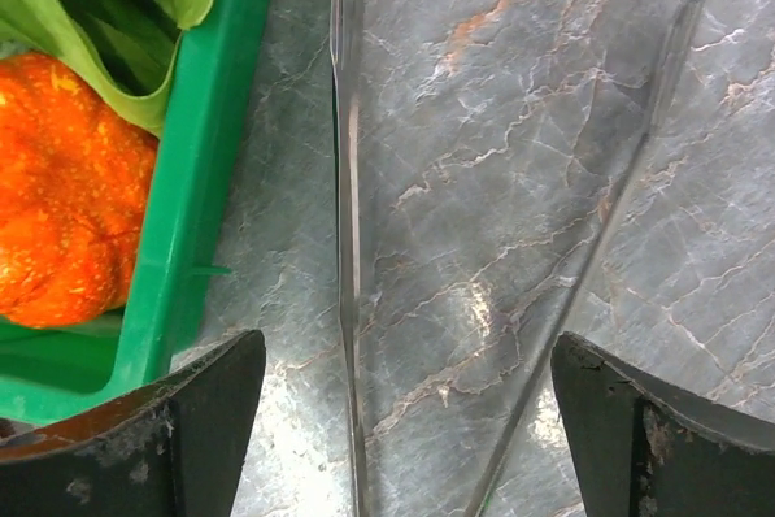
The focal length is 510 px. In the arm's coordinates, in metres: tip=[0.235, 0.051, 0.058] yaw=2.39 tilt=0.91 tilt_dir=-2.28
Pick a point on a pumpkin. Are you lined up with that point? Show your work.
Pumpkin: at (75, 172)
Where the gripper would land, going straight down: (412, 332)
Gap right in the image: about -0.091 m
Gap up in the image: about 0.049 m
Image right, in the arm's axes = (cos(yaw), sin(yaw)) = (cos(2.39), sin(2.39)) = (-0.731, 0.683)
Image up, in the arm's axes = (-sin(yaw), cos(yaw)) = (-0.683, -0.731)
Move = gap right * image right + gap up * image up = -0.091 * (-0.731, 0.683) + 0.049 * (-0.683, -0.731) = (0.033, -0.098) m
New position = tip + move = (0.235, 0.051) + (0.033, -0.098) = (0.268, -0.047) m
Distance to move = sqrt(0.033^2 + (-0.098)^2) = 0.103 m
Lined up (within 0.02 m)? 0.103 >= 0.02, so no
